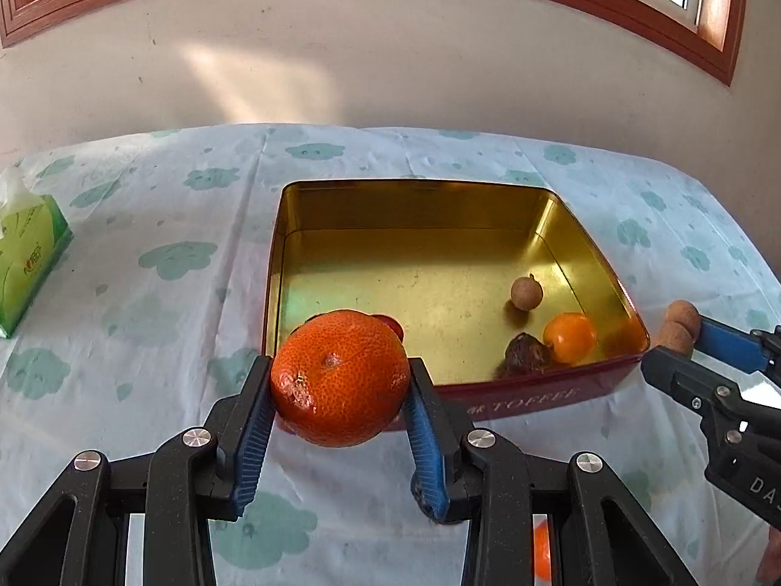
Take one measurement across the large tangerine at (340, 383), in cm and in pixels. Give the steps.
Real size: about 4.0 cm
Endpoints: (327, 312), (353, 446)
Apparent size = sqrt((353 - 327)^2 + (446 - 312)^2) = 136 px
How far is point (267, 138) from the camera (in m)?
0.444
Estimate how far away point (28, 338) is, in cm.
22.4
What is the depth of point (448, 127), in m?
0.585
